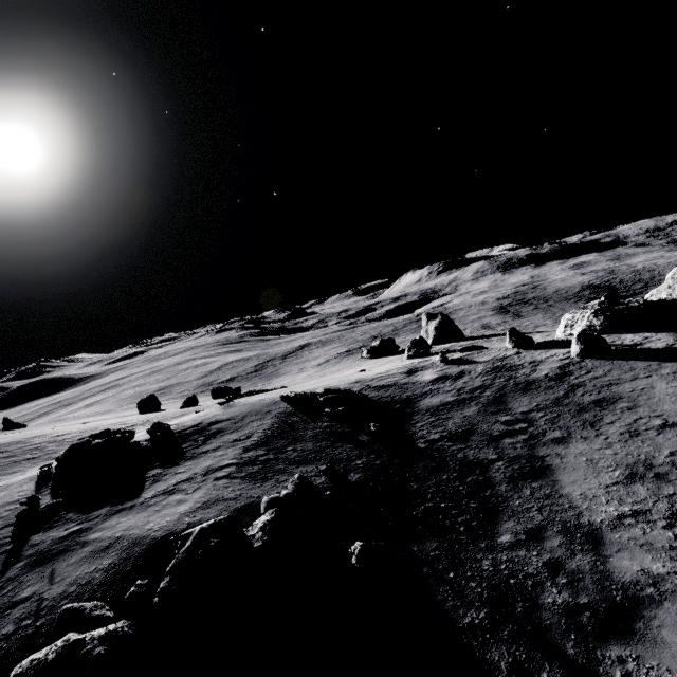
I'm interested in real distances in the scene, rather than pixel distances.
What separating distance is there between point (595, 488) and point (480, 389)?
7656 mm

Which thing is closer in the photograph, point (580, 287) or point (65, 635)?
point (65, 635)

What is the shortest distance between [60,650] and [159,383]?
80.5 meters

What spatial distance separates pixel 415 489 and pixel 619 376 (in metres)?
11.4

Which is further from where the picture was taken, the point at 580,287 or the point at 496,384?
the point at 580,287

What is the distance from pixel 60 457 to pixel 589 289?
265 feet

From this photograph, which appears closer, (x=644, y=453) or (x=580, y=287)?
(x=644, y=453)

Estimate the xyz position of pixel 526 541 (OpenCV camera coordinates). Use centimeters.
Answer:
(418, 451, 754)

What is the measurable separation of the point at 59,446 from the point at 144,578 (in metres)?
18.1

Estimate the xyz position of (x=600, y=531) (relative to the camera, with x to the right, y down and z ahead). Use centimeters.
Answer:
(581, 428, 751)

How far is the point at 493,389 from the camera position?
629 inches

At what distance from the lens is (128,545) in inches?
333

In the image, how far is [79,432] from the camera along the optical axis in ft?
78.0

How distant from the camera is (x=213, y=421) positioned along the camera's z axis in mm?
16562

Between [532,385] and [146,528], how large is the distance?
1571 centimetres

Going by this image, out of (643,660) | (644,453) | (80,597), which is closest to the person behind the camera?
(643,660)

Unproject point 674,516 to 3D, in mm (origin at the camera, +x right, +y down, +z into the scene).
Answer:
(7410, 3933, 7469)

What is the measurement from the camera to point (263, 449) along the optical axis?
12.6 metres

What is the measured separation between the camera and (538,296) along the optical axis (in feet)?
228

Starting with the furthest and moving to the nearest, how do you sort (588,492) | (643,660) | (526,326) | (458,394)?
1. (526,326)
2. (458,394)
3. (588,492)
4. (643,660)

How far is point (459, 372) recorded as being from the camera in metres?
19.4

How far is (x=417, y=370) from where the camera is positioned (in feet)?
73.3

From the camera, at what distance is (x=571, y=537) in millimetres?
7465
